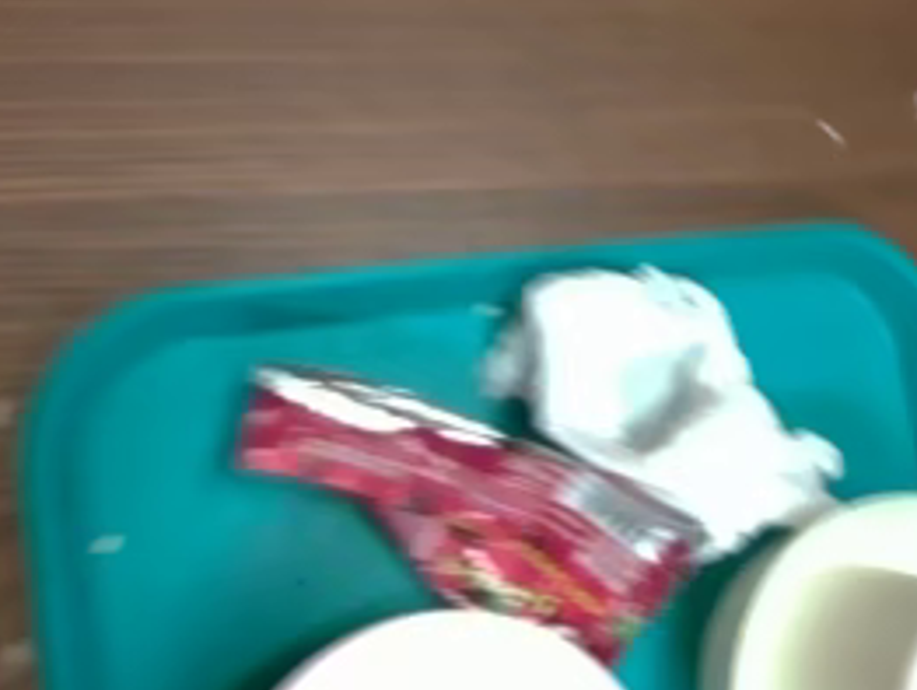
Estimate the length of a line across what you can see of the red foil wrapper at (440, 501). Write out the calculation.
Actual span: about 13.2 cm
Edges: (242, 422), (671, 594)
Apparent span = sqrt((671 - 242)^2 + (594 - 422)^2) = 462 px
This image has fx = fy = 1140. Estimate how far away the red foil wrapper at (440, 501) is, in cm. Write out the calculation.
Depth = focal length * actual span / apparent span = 1140 * 13.2 / 462 = 32.6 cm
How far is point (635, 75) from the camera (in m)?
0.391
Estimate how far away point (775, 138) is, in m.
0.405
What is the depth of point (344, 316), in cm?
34.4
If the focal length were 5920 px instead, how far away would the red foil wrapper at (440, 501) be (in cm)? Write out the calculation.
Depth = focal length * actual span / apparent span = 5920 * 13.2 / 462 = 169.1 cm
